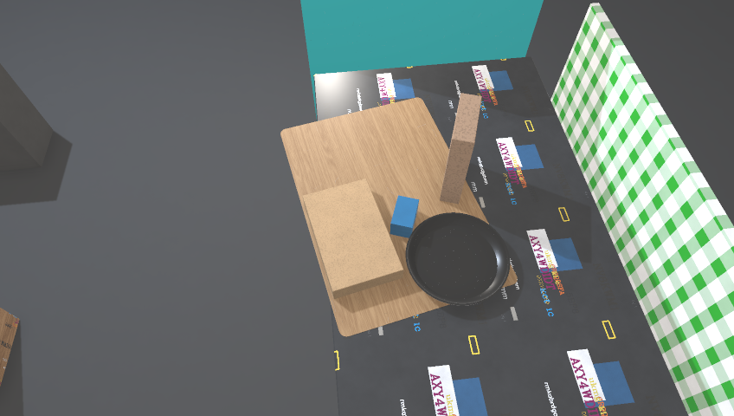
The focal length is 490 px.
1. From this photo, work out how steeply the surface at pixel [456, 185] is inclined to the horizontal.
90°
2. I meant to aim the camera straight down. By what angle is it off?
33°
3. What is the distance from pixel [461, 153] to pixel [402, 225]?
7 in
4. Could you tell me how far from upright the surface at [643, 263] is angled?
0°
